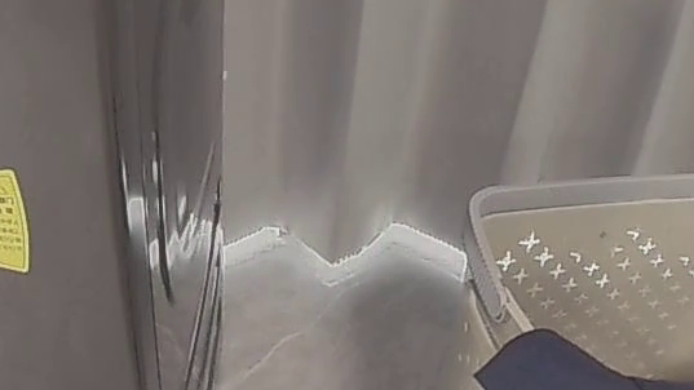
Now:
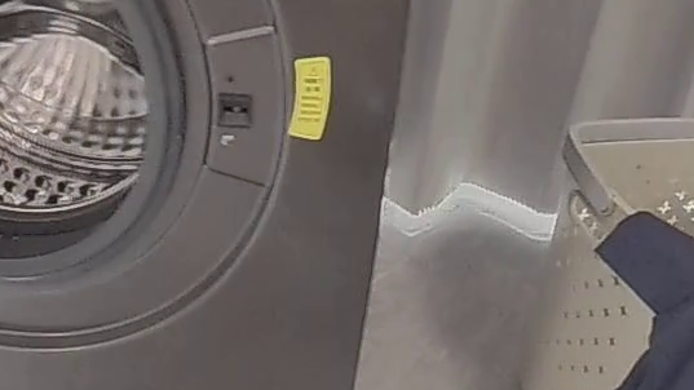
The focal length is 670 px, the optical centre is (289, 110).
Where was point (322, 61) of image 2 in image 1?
[5, 174]
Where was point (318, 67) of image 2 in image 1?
[3, 182]
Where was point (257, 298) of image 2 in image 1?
out of view
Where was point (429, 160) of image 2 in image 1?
[348, 202]
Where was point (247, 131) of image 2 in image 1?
out of view
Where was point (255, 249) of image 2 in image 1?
out of view
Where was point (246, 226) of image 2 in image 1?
out of view
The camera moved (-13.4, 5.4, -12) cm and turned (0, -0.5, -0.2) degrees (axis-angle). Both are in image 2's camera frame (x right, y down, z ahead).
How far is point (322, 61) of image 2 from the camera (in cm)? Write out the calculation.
Same point in image 1: (5, 174)
Lens distortion: too large to triangulate
Depth by eye ~ 38.6 cm
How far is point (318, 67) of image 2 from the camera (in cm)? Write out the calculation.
Same point in image 1: (3, 182)
Lens distortion: too large to triangulate
Depth by eye ~ 38.8 cm
